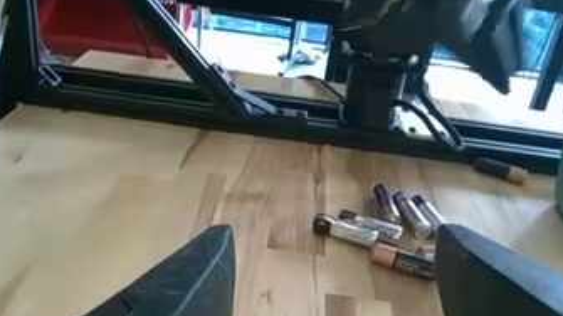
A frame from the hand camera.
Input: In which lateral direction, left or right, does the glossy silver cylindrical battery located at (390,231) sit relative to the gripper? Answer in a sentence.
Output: In the photo, the glossy silver cylindrical battery located at (390,231) is found to the right of the gripper.
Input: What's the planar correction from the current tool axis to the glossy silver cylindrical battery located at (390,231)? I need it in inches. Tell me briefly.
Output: You'd move 2.6 in right and 5.8 in down.
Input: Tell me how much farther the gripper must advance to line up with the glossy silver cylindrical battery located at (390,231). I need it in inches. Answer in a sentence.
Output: The approach depth from the fingertips to the glossy silver cylindrical battery located at (390,231) is about 10.7 in.
